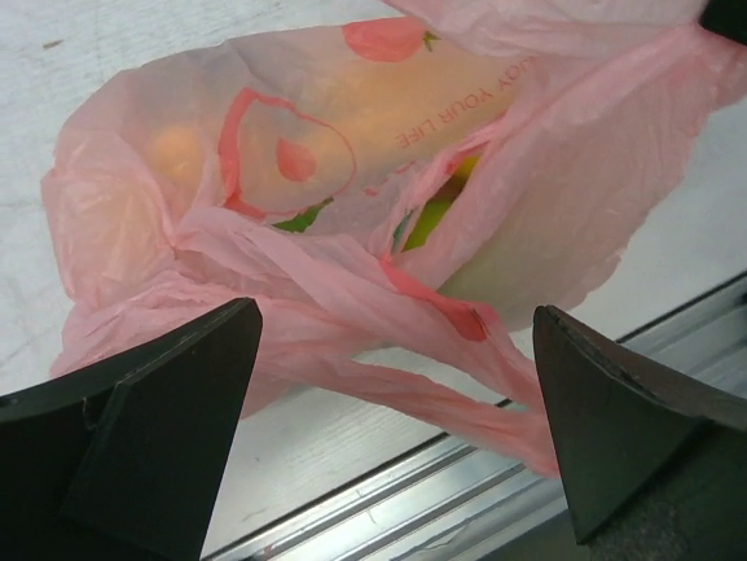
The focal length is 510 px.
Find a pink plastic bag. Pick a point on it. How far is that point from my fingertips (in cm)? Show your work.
Where the fingertips would meet: pixel (394, 314), depth ≈ 14.9 cm
Pink plastic bag: pixel (574, 140), depth ≈ 19.6 cm
Forward = object depth − fingertip depth = 19.6 − 14.9 = 4.7 cm
Right of the fingertips ≈ 6.8 cm
Down from the fingertips ≈ -6.2 cm
Straight-line distance = √(forward² + right² + down²) = √(4.7² + 6.8² + (-6.2)²) = 10.3 cm
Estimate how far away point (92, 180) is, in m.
0.226
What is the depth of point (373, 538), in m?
0.347
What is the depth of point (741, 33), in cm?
16.1
